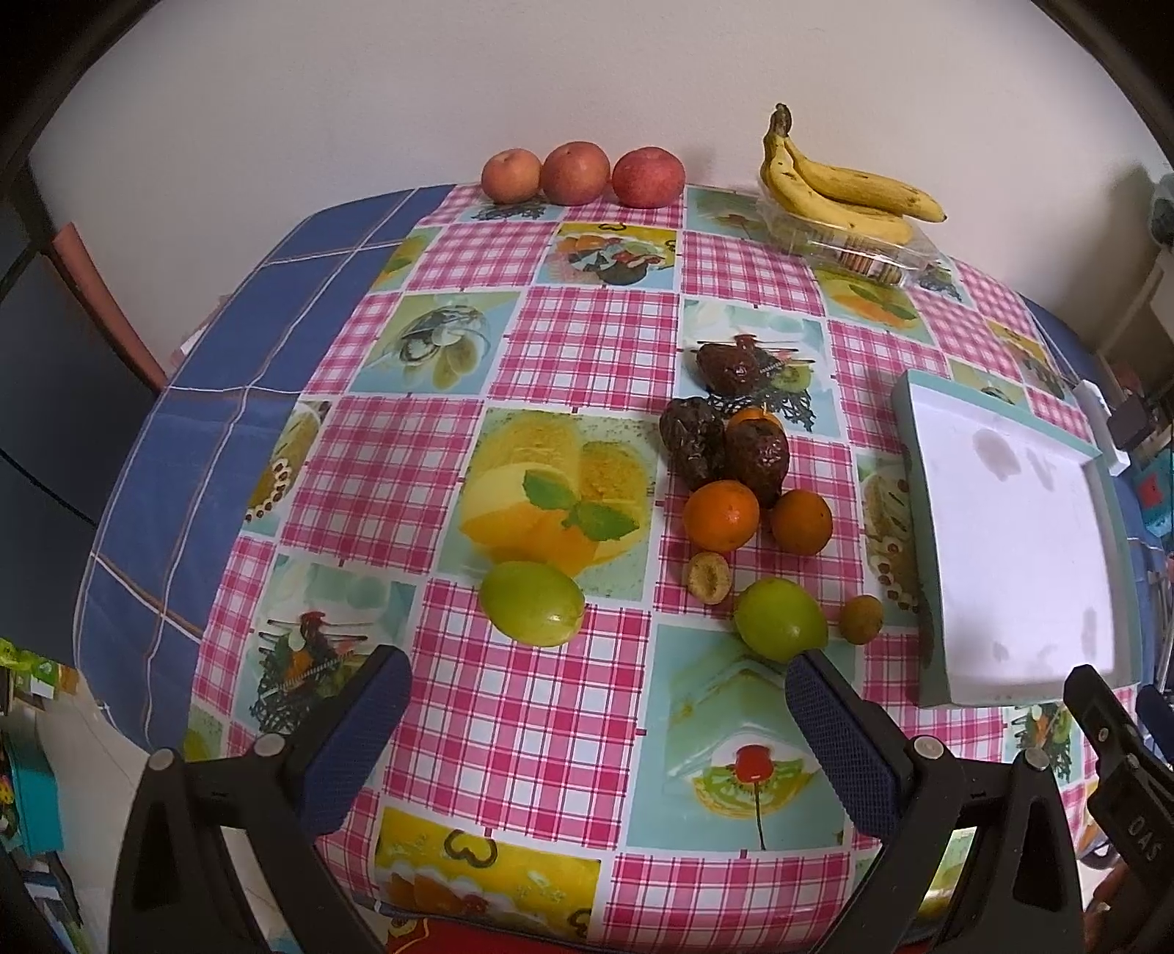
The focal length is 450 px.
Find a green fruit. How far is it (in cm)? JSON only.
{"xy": [532, 601], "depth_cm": 19.6}
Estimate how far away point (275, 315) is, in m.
0.365
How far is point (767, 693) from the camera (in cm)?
20.2
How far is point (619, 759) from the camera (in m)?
0.191
